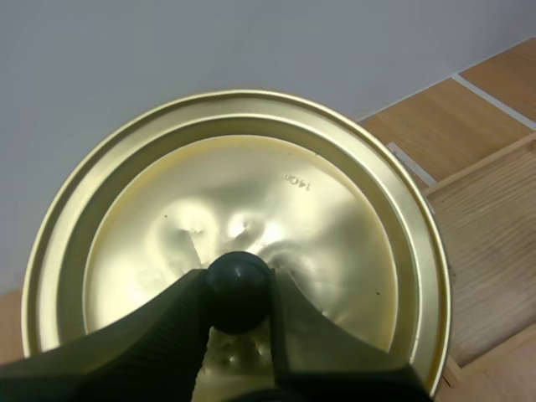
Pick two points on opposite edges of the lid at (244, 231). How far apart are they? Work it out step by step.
Real size ≈ 16.4 cm
Edge pixels: (47, 213), (443, 251)
Size in pixels = √((443 - 47)² + (251 - 213)²) = 398 px
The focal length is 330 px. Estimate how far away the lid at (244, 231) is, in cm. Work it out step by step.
Depth = focal length × real size / size in pixels = 330 × 16.4 / 398 = 13.6 cm
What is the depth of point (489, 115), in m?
0.434
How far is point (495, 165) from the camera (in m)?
0.376
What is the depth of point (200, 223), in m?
0.145
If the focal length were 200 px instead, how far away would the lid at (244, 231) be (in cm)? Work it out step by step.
Depth = focal length × real size / size in pixels = 200 × 16.4 / 398 = 8.2 cm
